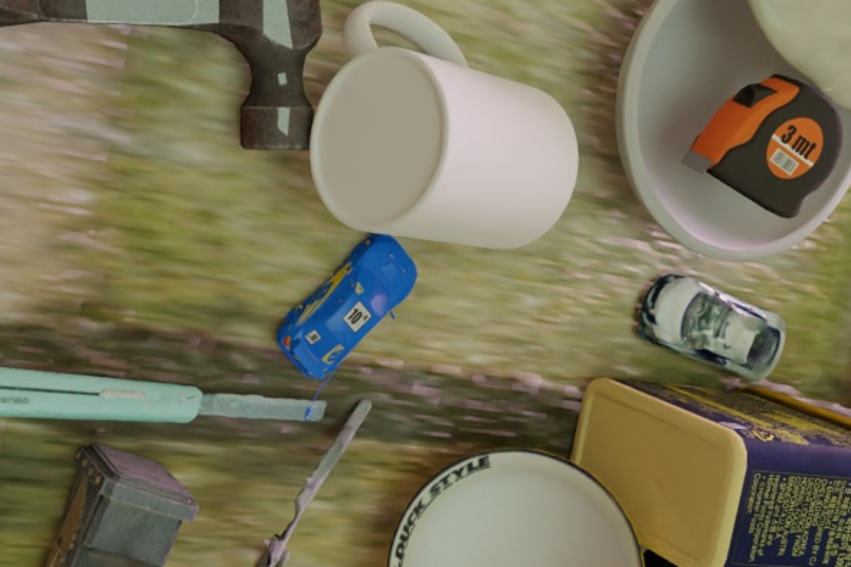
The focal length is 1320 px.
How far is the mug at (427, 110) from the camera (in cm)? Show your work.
Edge pixels: (309, 139), (577, 137)
True span ~ 11.4 cm
Apparent span = sqrt((577 - 309)**2 + (139 - 137)**2) = 268 px
Depth = focal length * true span / apparent span = 1320 * 11.4 / 268 = 56.1 cm
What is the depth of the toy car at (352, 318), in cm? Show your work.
Edge pixels: (402, 245), (294, 365)
True span ~ 7.1 cm
Apparent span = sqrt((402 - 294)**2 + (365 - 245)**2) = 161 px
Depth = focal length * true span / apparent span = 1320 * 7.1 / 161 = 58.2 cm
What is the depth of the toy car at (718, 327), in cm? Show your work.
Edge pixels: (640, 297), (780, 355)
True span ~ 7.8 cm
Apparent span = sqrt((780 - 640)**2 + (355 - 297)**2) = 152 px
Depth = focal length * true span / apparent span = 1320 * 7.8 / 152 = 67.7 cm
